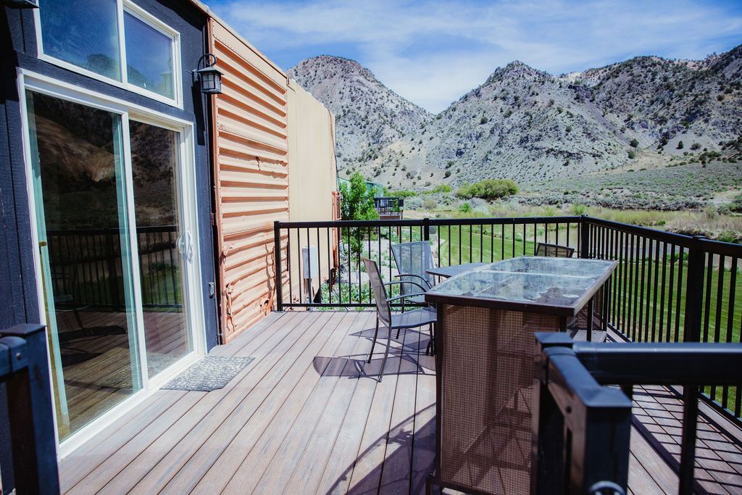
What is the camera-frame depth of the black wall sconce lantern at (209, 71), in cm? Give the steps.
Edge pixels: (207, 52), (207, 94)
Actual size across the line of sight: about 33.9 cm
Apparent size = 94 - 52 = 42 px
Focal length: about 450 px
Depth = focal length * actual size / apparent size = 450 * 33.9 / 42 = 363.2 cm
